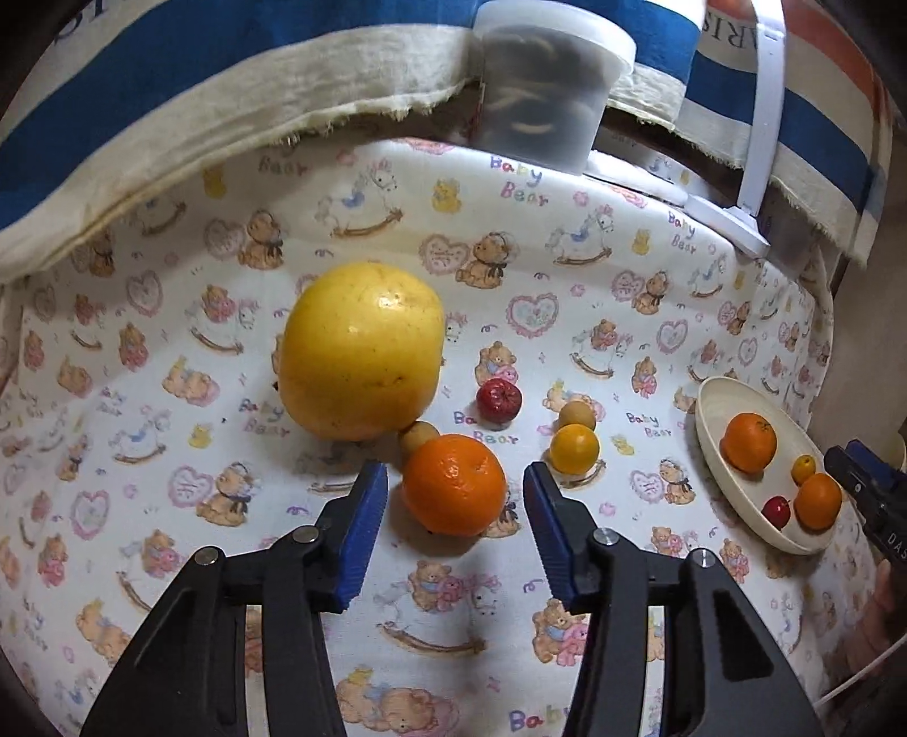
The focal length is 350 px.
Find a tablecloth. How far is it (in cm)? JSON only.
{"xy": [170, 431], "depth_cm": 15.6}
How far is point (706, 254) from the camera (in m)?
0.204
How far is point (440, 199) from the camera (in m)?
0.167
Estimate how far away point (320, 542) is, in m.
0.071
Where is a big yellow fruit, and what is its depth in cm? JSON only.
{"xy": [361, 350], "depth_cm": 13.1}
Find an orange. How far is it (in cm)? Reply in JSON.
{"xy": [454, 485], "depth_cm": 13.1}
